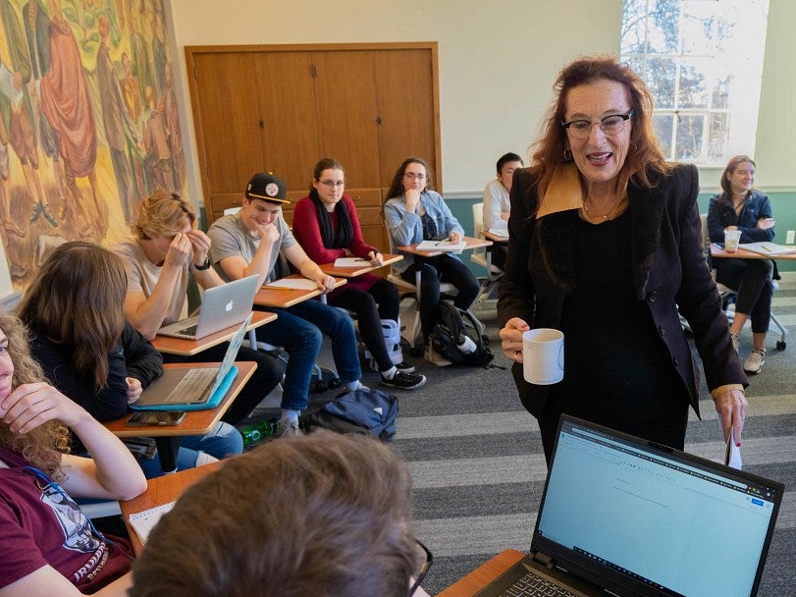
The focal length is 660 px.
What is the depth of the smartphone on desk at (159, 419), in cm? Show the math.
Edge pixels: (127, 419), (183, 418)
Actual span ≈ 17.3 cm
Span in pixels = √((183 − 127)² + (419 − 418)²) = 56 px
Depth = focal length × actual span / span in pixels = 660 × 17.3 / 56 = 203.9 cm
